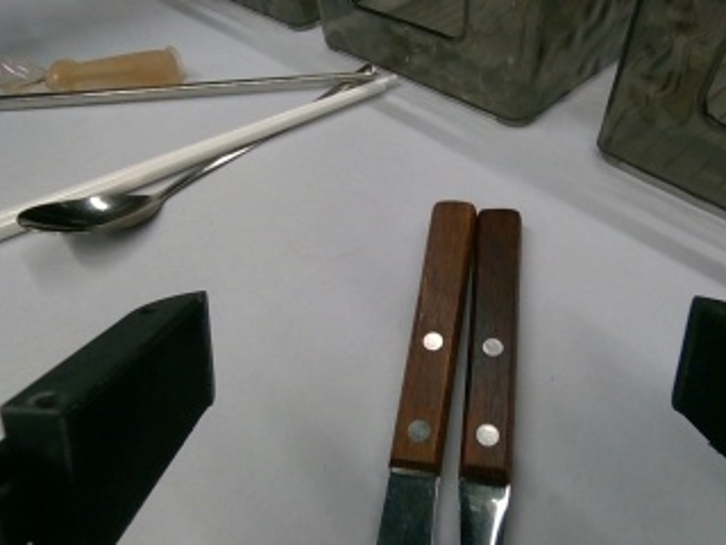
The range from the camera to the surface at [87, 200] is 21.2 cm.
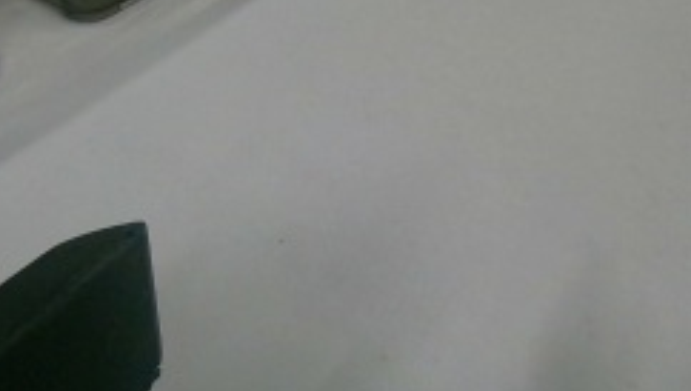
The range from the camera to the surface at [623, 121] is 19.6 cm.
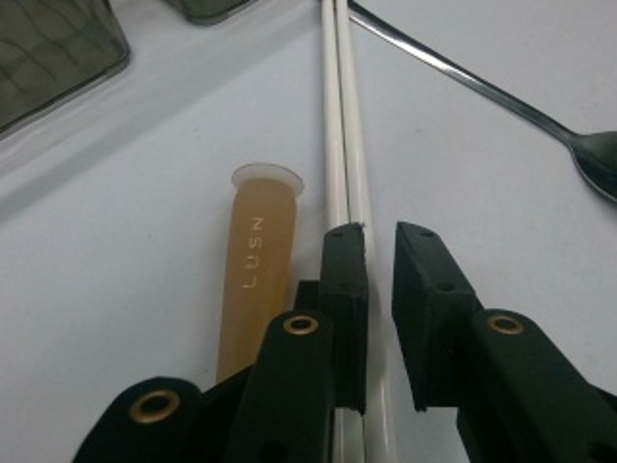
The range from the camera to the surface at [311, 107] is 15.6 cm.
